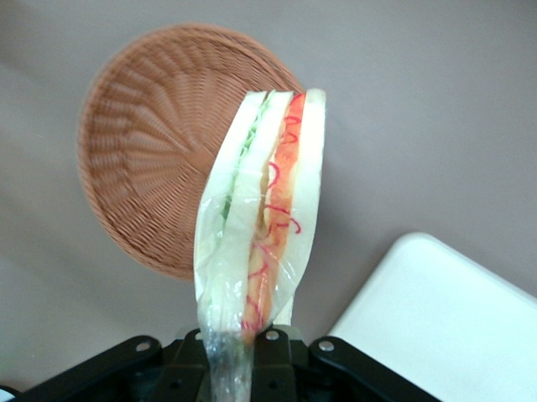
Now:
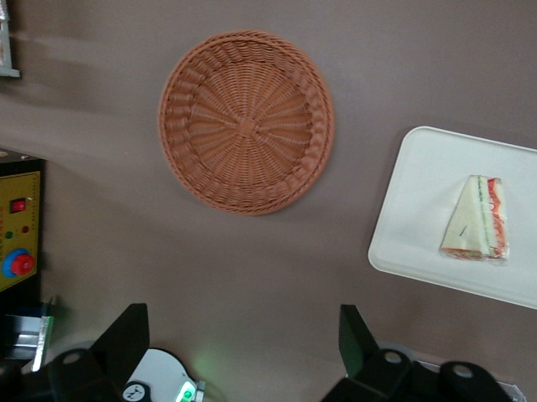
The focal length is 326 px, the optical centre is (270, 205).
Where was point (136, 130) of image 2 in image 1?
[60, 110]
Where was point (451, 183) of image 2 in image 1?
[436, 318]
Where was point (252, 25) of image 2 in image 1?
[250, 30]
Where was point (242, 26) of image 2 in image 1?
[237, 26]
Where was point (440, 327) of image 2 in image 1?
out of view
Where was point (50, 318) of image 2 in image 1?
out of view
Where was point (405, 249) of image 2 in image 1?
hidden
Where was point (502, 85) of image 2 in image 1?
out of view
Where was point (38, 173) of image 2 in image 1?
out of view
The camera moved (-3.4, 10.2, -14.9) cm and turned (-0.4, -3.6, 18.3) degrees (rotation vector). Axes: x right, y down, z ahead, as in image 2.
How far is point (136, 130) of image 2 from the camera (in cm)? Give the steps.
Same point in image 1: (60, 110)
Lens distortion: small
Corrected for the turn = (60, 110) rotated by (0.4, 3.6, -18.3) degrees = (69, 176)
Disparity in x = 69 − 136 = -67 px
Pixels from centre = 69 − 270 = -201 px
Depth = (focal length × move right − pixels from centre × move ahead) ÷ disparity = (326 × (-3.4) − (-201) × (-14.9)) ÷ (-67) = (-1108.4 − 2994.9) ÷ (-67) = -4103.3 ÷ (-67) = 61.2 cm
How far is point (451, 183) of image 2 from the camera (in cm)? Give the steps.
Same point in image 1: (436, 318)
Lens distortion: small
Corrected for the turn = (436, 318) rotated by (0.4, 3.6, -18.3) degrees = (490, 257)
Disparity in y = 257 − 183 = 74 px
Pixels from centre = 257 − 205 = 52 px
Depth = (focal length × move down − pixels from centre × move ahead) ÷ disparity = (326 × 10.2 − 52 × (-14.9)) ÷ 74 = (3325.2 − (-774.8)) ÷ 74 = 4100 ÷ 74 = 55.4 cm
